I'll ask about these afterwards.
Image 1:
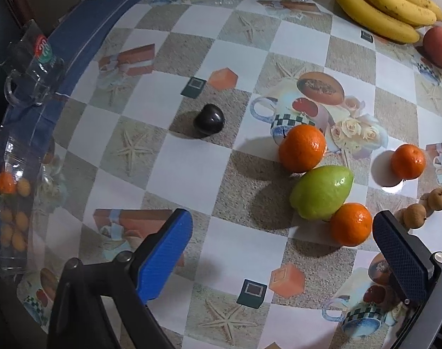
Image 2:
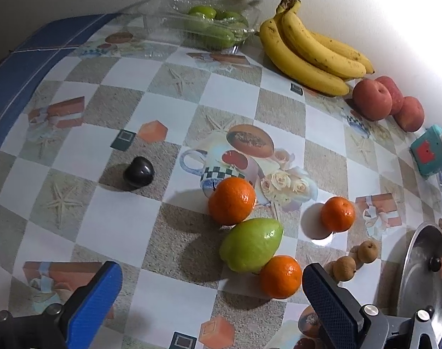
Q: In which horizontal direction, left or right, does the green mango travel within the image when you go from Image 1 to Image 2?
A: left
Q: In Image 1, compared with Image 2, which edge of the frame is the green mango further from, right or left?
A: left
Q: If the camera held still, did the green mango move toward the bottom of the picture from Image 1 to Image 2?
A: yes
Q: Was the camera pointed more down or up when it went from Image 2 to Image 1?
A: down
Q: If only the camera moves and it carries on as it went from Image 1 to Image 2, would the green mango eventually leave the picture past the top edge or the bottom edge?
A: the bottom edge
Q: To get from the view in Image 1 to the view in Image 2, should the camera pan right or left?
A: right
